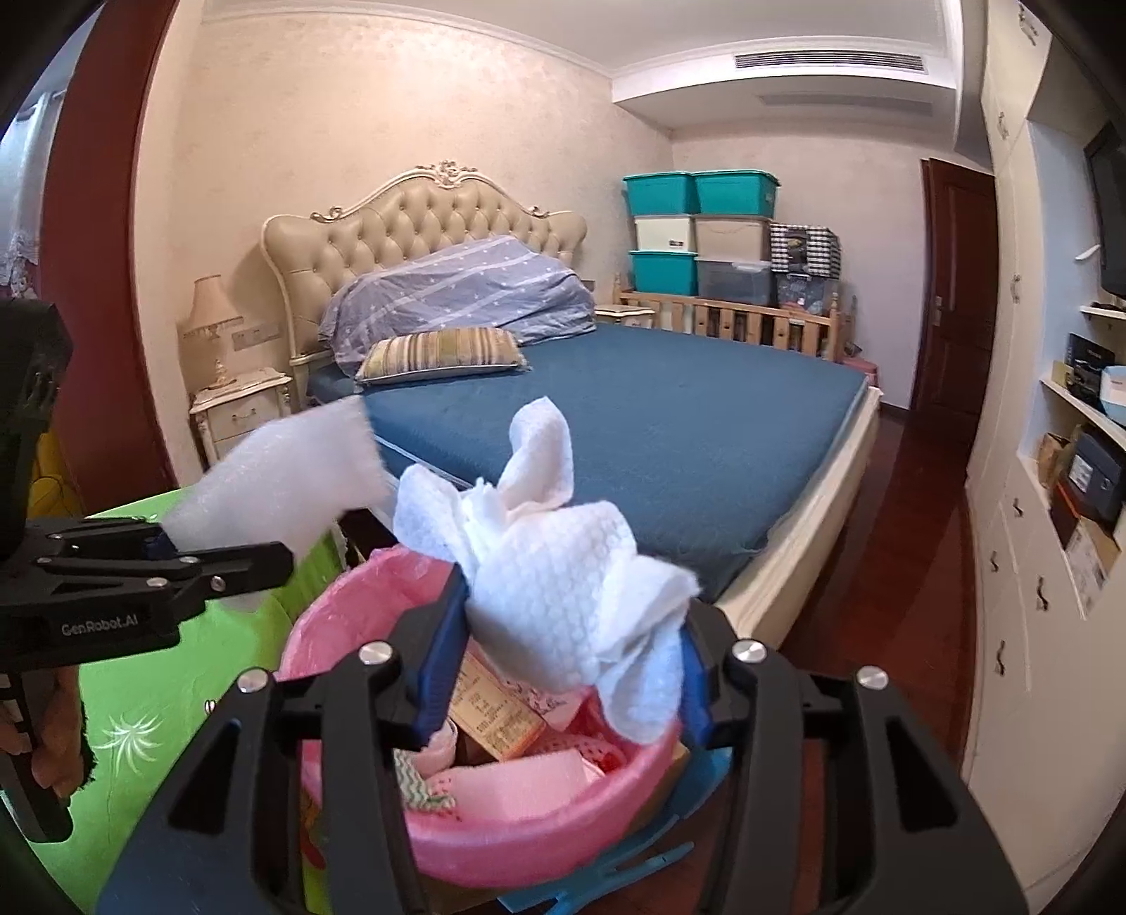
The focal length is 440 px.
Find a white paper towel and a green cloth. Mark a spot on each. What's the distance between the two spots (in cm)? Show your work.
White paper towel: pixel (568, 608), depth ≈ 9.9 cm
Green cloth: pixel (229, 646), depth ≈ 22.6 cm
Difference across the image ≈ 26.4 cm
Depth difference = 22.6 - 9.9 = 12.7 cm
Total distance = √(difference across the image² + depth difference²) = √(26.4² + 12.7²) = 29.3 cm
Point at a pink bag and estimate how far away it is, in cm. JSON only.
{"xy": [361, 604], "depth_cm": 27.1}
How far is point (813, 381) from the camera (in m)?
1.33
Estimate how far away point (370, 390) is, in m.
1.31
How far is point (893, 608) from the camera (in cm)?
108.9
